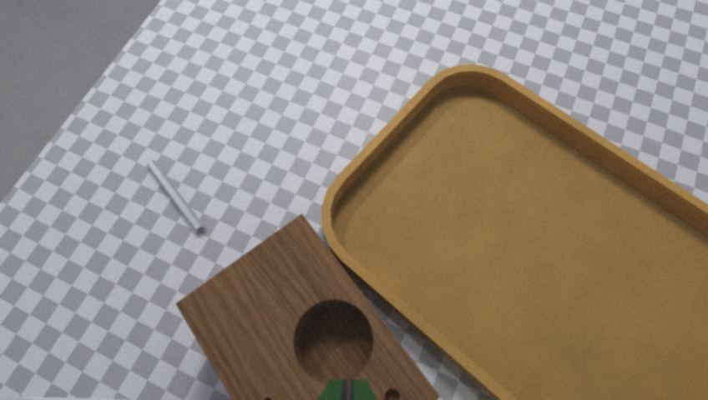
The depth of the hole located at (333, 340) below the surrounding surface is 22 mm.
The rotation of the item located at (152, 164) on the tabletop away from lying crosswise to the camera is 50°.
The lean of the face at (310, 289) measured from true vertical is 90°.
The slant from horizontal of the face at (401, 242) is 0°.
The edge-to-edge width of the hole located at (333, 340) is 38 mm.
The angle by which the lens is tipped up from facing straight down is 19°.
